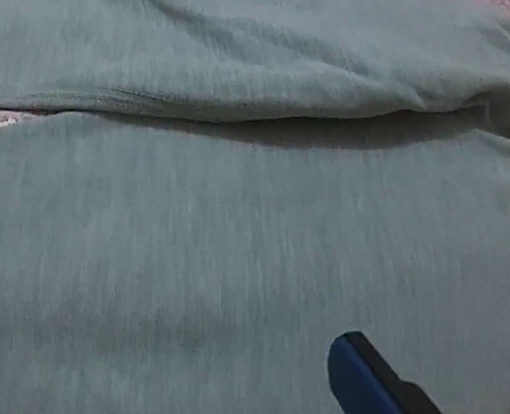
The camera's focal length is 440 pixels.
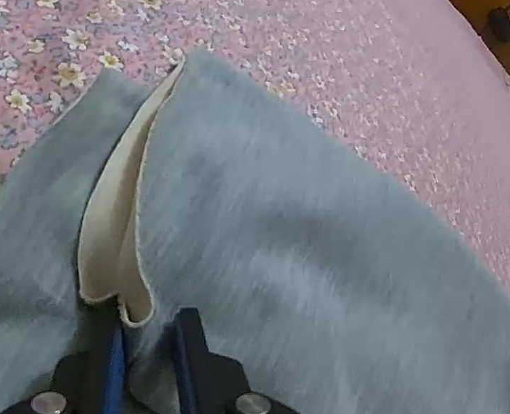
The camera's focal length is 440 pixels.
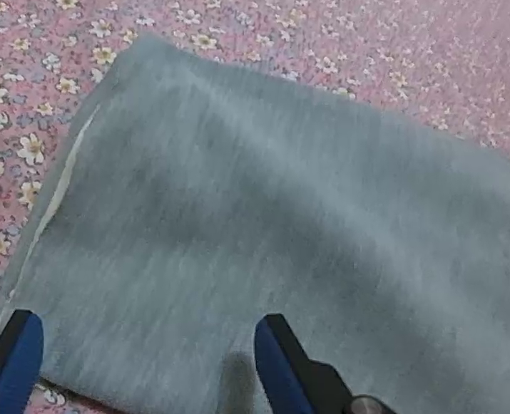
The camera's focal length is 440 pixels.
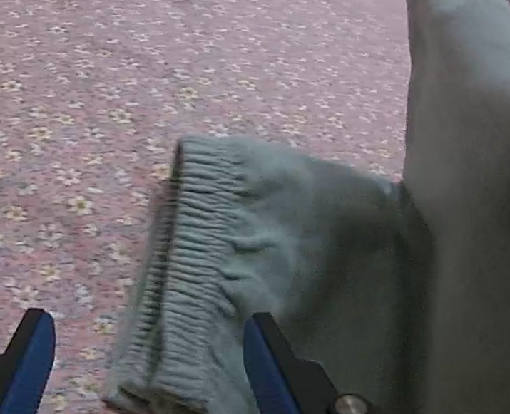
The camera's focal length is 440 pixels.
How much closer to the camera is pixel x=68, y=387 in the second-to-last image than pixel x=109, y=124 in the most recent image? 0.155 meters
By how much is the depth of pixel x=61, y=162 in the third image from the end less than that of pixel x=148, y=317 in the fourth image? 0.077 meters
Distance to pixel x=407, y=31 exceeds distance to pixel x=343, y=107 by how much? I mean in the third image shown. 0.092 meters
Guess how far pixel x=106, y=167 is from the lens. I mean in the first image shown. 0.169 meters
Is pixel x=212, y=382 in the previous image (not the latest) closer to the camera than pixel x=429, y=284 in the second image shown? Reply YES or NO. YES
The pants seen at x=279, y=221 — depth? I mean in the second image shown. 0.161 meters
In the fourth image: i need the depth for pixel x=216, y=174 0.223 meters
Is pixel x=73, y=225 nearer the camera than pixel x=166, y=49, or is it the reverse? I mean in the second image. Pixel x=73, y=225
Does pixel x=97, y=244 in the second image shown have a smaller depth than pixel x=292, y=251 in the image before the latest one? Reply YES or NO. YES
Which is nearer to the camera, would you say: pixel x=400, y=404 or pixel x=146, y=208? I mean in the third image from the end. Pixel x=146, y=208
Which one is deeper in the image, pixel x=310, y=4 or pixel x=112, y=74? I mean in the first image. Pixel x=310, y=4
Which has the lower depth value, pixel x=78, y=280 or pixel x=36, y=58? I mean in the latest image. Pixel x=78, y=280
